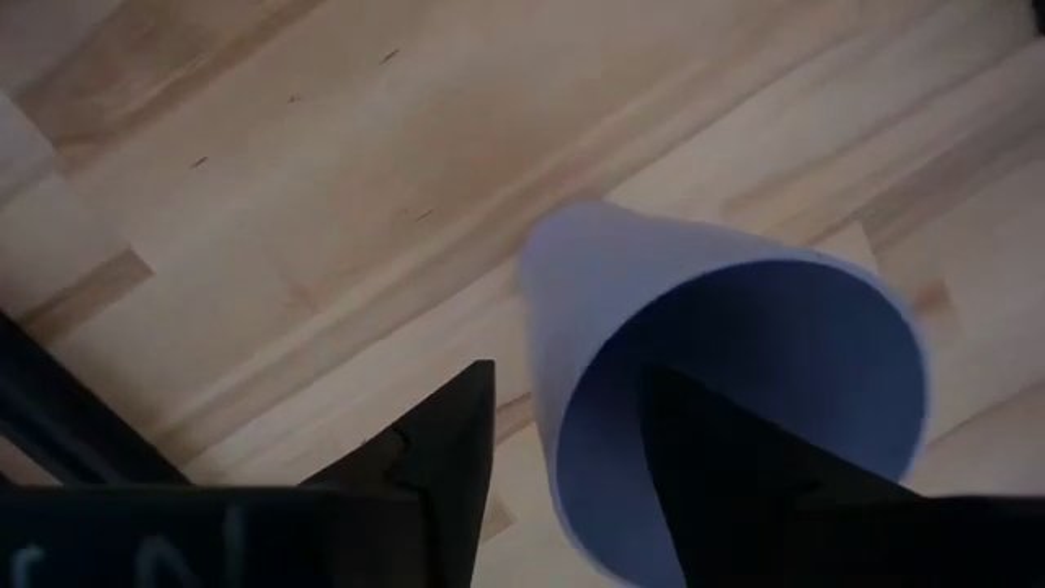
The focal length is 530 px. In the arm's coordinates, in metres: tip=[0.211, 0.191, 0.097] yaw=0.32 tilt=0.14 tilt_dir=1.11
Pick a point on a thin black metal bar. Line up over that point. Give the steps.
Thin black metal bar: pixel (59, 423)
Where the gripper would land: (524, 280)
Error right in the picture ~ -0.179 m
Error up in the picture ~ -0.049 m
Picture right, in the arm's axes = (cos(yaw), sin(yaw)) = (cos(0.32), sin(0.32)) = (0.949, 0.315)
Picture up, in the arm's axes = (-sin(yaw), cos(yaw)) = (-0.315, 0.949)
Move = error right * picture right + error up * picture up = -0.179 * (0.949, 0.315) + (-0.049) * (-0.315, 0.949) = (-0.154, -0.103) m
Goal = tip + move = (0.211, 0.191) + (-0.154, -0.103) = (0.057, 0.088) m
Distance to move = sqrt((-0.154)**2 + (-0.103)**2) = 0.185 m
Lined up to begin with (within 0.02 m)? 0.185 >= 0.02, so no
